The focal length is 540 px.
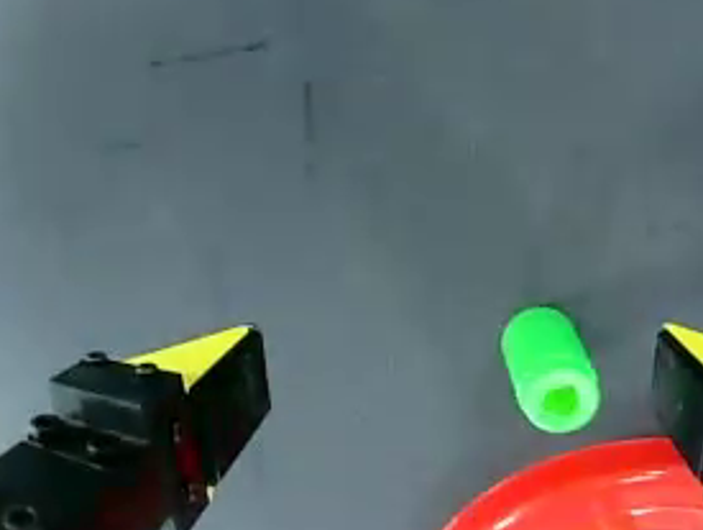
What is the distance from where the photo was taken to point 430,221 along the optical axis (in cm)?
19.0

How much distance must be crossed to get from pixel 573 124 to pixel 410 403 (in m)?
0.12

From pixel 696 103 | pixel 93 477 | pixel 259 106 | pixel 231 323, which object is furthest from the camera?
pixel 231 323

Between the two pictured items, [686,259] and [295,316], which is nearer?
[686,259]

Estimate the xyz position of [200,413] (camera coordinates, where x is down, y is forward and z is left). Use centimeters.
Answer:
(2.7, 9.1, 2.7)

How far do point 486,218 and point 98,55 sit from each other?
0.596 ft

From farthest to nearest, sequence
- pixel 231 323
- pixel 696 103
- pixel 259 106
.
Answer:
pixel 231 323 → pixel 259 106 → pixel 696 103

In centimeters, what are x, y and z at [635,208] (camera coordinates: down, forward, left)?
(-1.7, 17.2, -9.9)

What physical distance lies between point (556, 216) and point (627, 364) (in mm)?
65

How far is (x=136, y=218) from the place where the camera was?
0.723 ft

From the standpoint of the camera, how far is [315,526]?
233 mm

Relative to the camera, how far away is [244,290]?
21.4cm

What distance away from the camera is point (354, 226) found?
0.647 feet

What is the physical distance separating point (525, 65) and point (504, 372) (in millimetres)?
113

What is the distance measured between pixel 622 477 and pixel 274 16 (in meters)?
0.22

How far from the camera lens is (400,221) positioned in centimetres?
19.3

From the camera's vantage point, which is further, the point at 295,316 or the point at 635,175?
the point at 295,316

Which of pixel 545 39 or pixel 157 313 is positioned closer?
pixel 545 39

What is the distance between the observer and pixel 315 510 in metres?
0.23

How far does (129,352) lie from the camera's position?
0.773 ft

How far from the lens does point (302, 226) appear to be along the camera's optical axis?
20.2cm

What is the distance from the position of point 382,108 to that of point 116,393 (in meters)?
0.14

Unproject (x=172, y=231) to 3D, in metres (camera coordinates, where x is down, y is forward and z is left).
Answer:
(-0.011, 0.217, 0.075)
